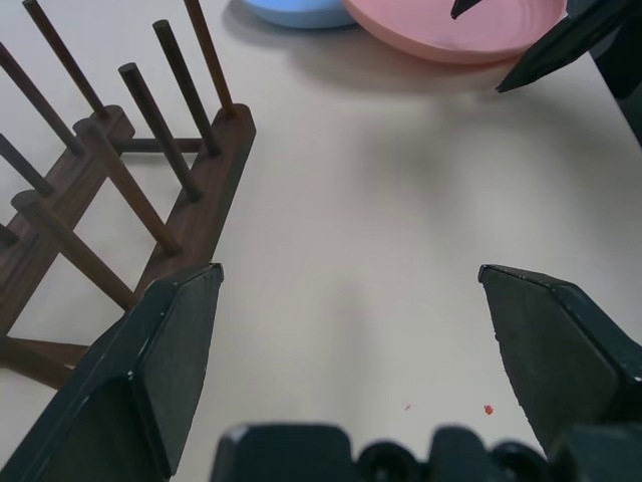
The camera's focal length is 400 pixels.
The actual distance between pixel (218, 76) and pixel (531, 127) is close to 7.1 in.
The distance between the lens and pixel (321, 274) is 7.3 in.
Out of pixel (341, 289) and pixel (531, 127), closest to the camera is pixel (341, 289).
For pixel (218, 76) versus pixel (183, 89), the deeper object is pixel (218, 76).
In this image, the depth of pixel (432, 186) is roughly 8.3 in.
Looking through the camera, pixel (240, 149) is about 8.9 in away.
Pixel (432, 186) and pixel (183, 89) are 5.2 in apart.
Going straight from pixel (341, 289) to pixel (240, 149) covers 4.1 in.
